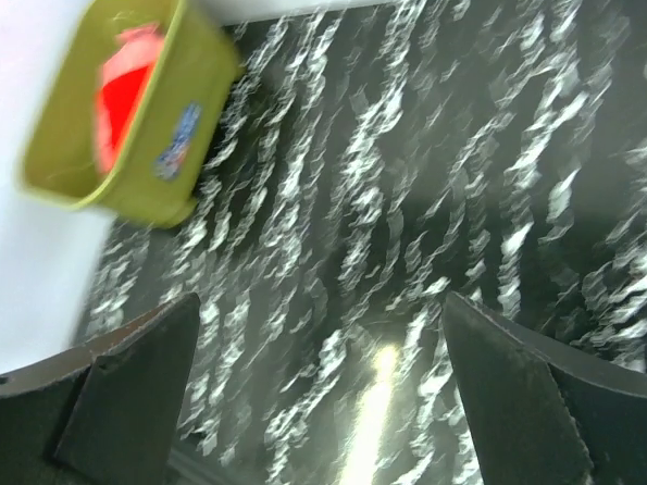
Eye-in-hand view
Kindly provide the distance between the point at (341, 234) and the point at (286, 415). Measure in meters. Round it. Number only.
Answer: 0.24
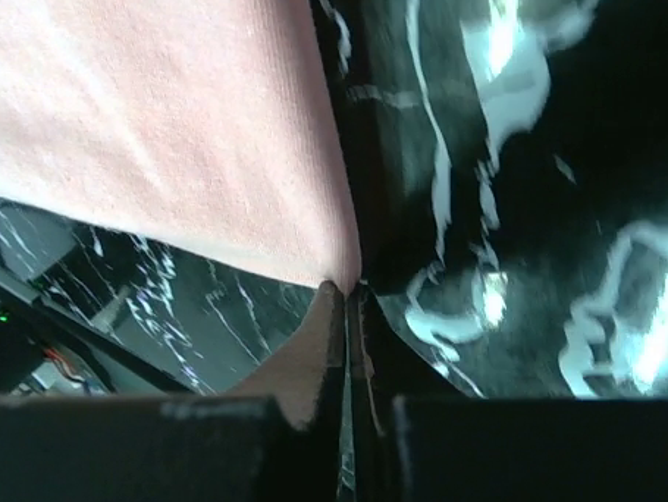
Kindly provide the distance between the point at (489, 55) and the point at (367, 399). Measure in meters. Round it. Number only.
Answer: 0.05
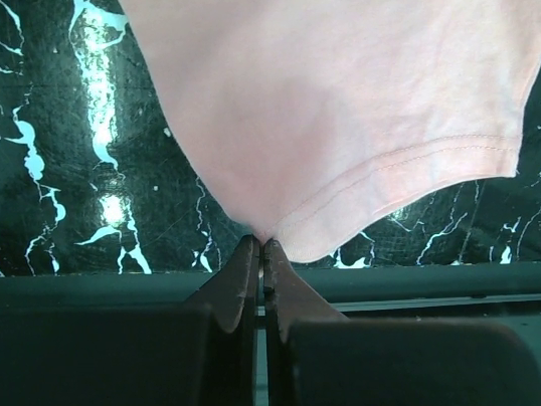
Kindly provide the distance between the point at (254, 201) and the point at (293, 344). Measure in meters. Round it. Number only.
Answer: 0.15
